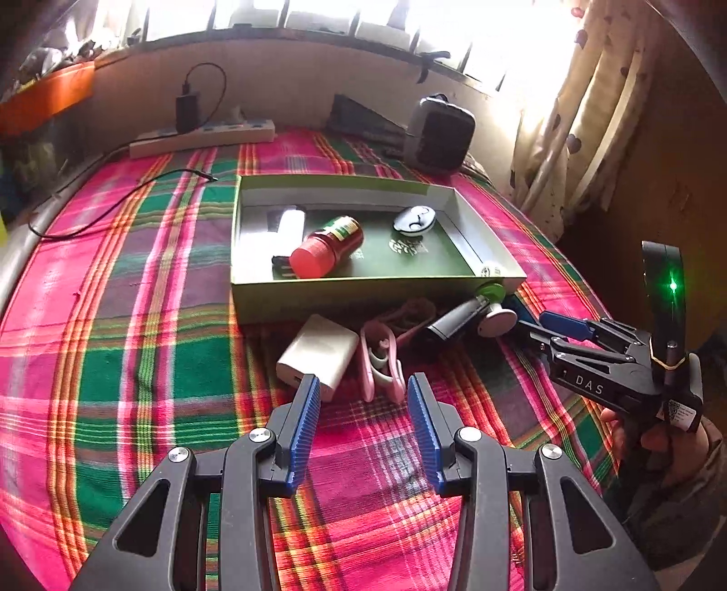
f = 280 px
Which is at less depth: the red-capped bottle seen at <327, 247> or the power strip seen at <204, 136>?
The red-capped bottle.

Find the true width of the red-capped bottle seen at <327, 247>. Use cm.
Approximately 2.9 cm.

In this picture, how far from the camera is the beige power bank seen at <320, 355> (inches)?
Approximately 5.7 in.

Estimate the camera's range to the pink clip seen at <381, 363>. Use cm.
Approximately 15.5 cm.

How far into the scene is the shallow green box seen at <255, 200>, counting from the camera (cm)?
Approximately 24.3 cm.

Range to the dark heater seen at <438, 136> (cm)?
Approximately 38.6 cm.

